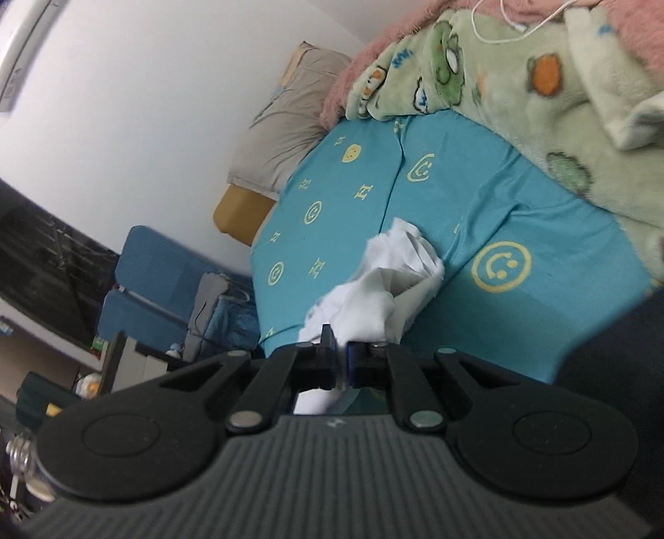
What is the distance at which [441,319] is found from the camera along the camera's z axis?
1.205ft

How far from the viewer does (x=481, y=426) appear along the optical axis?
50 mm

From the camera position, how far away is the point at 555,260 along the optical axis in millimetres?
281

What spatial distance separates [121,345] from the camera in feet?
2.473

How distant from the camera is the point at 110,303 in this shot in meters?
1.338

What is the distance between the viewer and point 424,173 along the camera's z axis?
0.570 m

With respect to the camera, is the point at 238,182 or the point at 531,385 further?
the point at 238,182

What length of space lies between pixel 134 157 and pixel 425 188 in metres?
1.297

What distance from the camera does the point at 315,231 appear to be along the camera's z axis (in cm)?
78.6

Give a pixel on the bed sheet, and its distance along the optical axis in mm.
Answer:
(519, 216), 351 mm

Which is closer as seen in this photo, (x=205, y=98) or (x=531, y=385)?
(x=531, y=385)

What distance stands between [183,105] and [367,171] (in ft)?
3.190

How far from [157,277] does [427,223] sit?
139.6 centimetres

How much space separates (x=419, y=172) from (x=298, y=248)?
15.28 inches

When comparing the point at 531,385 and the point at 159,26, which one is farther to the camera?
the point at 159,26

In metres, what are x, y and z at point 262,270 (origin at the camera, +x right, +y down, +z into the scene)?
(-0.238, 0.048, 0.973)

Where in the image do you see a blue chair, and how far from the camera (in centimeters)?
(166, 274), 139.0 centimeters

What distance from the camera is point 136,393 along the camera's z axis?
0.057 m

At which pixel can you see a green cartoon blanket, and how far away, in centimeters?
[519, 83], 27.7 centimeters

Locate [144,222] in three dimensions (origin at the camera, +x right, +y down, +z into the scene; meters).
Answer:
(-0.944, -0.163, 1.297)
